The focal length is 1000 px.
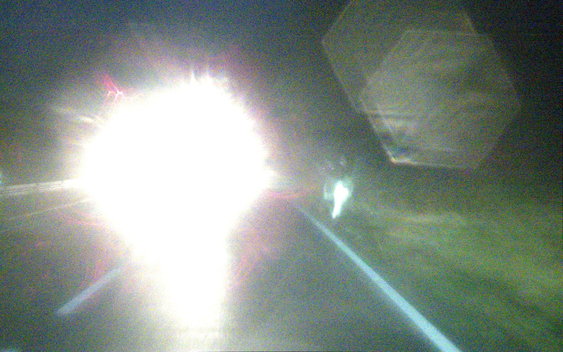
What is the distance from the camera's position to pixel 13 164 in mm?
27914

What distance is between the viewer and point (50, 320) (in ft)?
31.3

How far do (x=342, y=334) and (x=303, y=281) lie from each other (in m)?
3.94

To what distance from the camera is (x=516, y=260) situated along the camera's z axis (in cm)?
1412

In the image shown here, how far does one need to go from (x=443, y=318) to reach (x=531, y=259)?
4161mm

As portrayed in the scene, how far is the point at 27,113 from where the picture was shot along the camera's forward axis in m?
29.2

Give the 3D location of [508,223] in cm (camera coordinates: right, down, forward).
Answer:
(374, 84, 1643)

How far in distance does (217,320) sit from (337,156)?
157 ft

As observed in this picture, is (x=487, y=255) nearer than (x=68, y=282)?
No

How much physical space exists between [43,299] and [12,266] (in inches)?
137

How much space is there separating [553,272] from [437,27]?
1832 cm

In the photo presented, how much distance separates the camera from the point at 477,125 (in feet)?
78.4

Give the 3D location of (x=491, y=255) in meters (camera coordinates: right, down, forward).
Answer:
(3.13, 1.21, 14.84)

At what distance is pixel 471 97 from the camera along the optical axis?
29.4 meters

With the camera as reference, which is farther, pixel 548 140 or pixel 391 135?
pixel 391 135

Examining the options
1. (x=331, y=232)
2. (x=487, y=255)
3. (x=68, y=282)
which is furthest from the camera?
(x=331, y=232)

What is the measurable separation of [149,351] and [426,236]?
454 inches

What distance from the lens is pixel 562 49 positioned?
19.3 metres

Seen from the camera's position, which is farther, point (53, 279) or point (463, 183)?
point (463, 183)

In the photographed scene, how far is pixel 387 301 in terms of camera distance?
11.0m

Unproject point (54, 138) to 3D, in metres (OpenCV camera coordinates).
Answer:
(-7.39, -1.12, 32.97)

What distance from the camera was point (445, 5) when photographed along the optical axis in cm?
2710

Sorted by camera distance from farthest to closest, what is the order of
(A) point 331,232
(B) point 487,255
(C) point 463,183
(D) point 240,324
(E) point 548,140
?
(C) point 463,183 → (A) point 331,232 → (E) point 548,140 → (B) point 487,255 → (D) point 240,324
